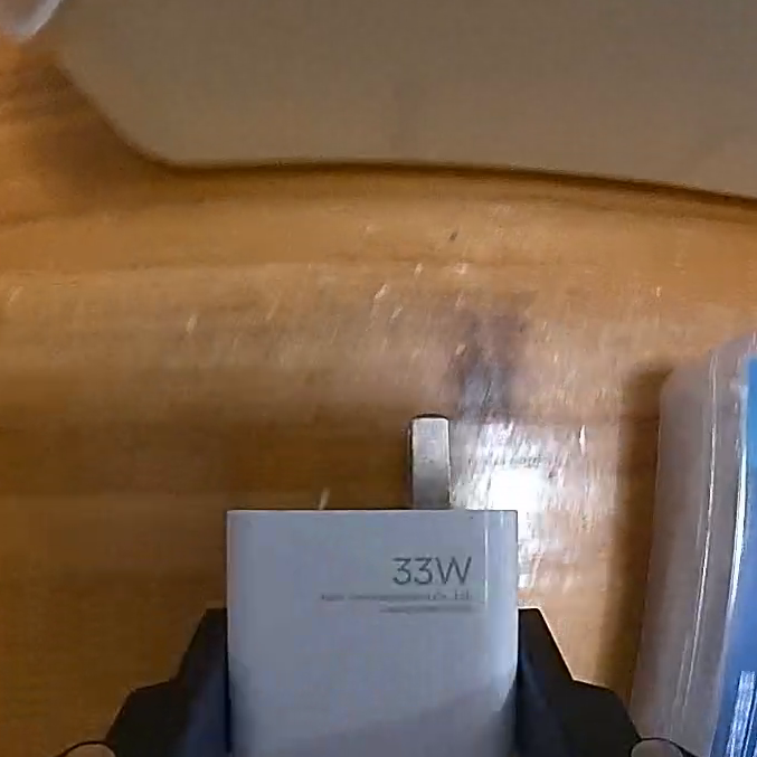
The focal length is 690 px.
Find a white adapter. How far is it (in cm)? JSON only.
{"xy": [368, 625], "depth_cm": 9.4}
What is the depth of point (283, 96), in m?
0.098
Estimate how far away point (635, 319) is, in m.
0.129
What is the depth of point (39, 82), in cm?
13.1
